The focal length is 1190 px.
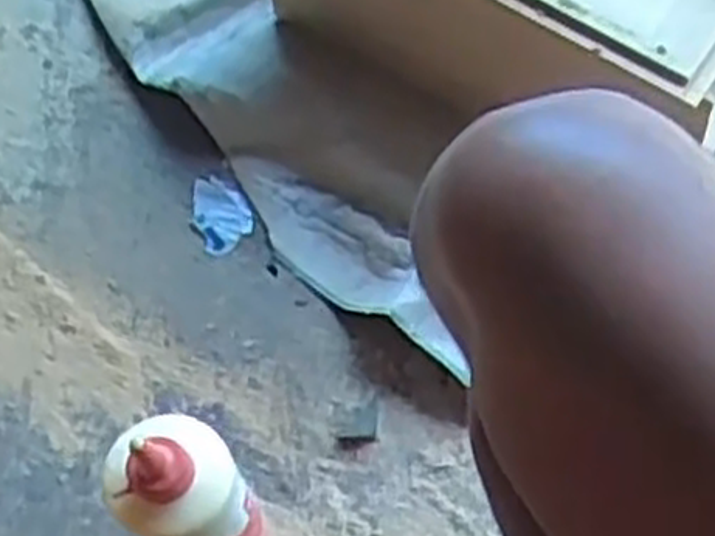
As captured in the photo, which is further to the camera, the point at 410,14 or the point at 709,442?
the point at 410,14

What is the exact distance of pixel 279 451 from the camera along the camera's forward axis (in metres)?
0.798

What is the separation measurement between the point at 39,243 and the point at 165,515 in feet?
1.107

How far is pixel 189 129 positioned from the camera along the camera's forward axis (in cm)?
89.9

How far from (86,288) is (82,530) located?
0.174 meters

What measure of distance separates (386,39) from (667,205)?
1.778 ft

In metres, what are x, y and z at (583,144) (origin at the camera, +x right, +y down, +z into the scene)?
(0.074, -0.040, 0.384)

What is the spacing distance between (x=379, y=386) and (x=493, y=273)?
0.447 metres

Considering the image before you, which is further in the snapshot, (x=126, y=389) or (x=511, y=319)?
(x=126, y=389)

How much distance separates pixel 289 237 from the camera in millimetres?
872

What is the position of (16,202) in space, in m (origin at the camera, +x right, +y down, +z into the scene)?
(-0.246, -0.048, 0.895)

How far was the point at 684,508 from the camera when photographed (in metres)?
0.392

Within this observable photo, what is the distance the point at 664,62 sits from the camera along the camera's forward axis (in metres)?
0.730

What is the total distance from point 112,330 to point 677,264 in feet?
1.771

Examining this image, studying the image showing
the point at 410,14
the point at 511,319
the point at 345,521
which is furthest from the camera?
the point at 410,14

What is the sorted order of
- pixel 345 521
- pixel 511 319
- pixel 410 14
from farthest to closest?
1. pixel 410 14
2. pixel 345 521
3. pixel 511 319

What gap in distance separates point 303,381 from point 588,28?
0.987 feet

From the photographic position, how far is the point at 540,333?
376 mm

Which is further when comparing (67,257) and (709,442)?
(67,257)

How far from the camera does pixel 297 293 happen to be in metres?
0.852

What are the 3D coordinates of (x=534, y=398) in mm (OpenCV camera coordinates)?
(58, 43, 385)

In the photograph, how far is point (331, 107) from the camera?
863 mm

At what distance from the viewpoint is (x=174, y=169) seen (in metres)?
0.896
